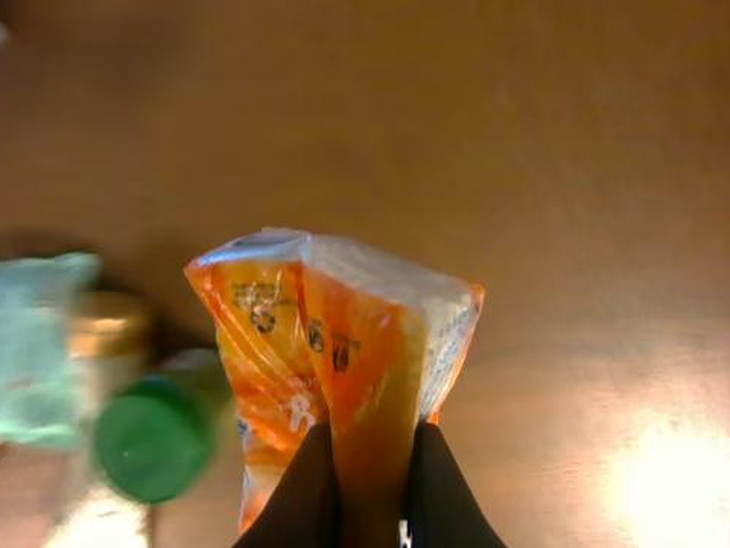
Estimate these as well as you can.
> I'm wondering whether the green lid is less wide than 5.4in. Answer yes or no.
Yes
